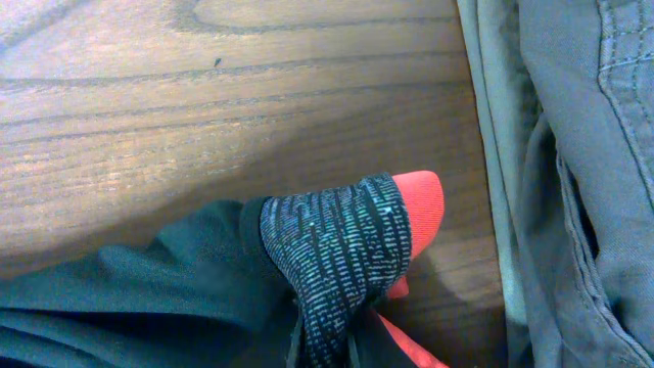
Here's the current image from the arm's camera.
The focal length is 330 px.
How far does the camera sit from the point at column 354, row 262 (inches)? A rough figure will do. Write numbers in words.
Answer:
three inches
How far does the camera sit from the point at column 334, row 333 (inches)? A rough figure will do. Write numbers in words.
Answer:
three inches
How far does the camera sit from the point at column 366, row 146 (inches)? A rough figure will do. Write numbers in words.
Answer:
seven inches
